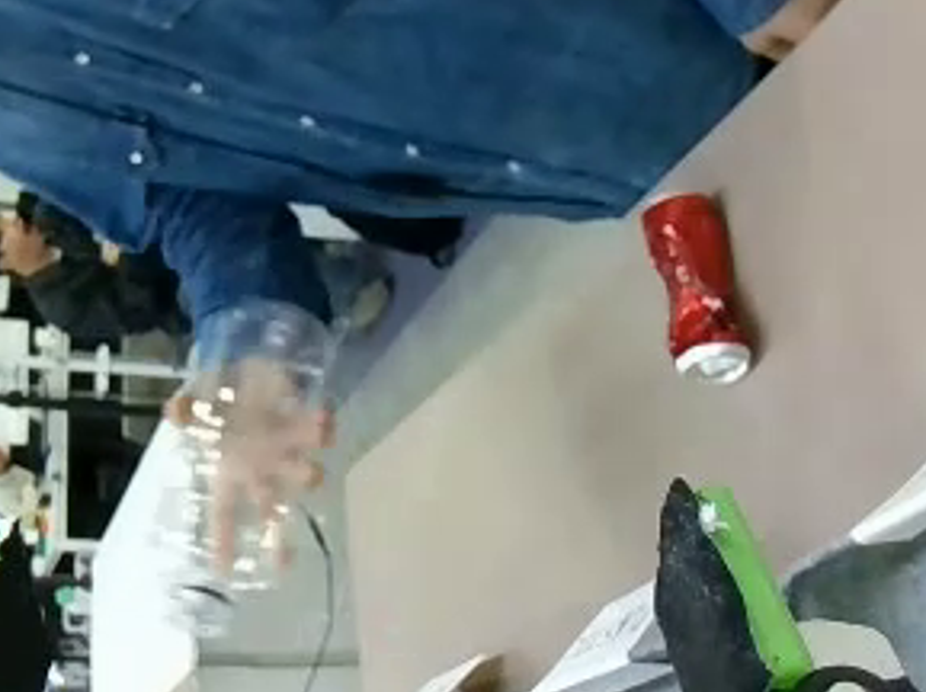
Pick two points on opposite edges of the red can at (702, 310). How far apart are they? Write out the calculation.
True size ≈ 13.0 cm
Edge pixels: (677, 197), (719, 381)
Size in pixels = √((719 − 677)² + (381 − 197)²) = 189 px
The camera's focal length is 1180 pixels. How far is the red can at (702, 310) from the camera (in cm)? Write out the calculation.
Distance = focal length × true size ÷ size in pixels = 1180 × 13.0 ÷ 189 = 81.2 cm
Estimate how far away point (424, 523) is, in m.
1.213
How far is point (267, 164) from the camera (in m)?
0.946
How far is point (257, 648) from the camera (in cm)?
285.5
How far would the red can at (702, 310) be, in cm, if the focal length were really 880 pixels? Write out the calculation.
Distance = focal length × true size ÷ size in pixels = 880 × 13.0 ÷ 189 = 60.5 cm
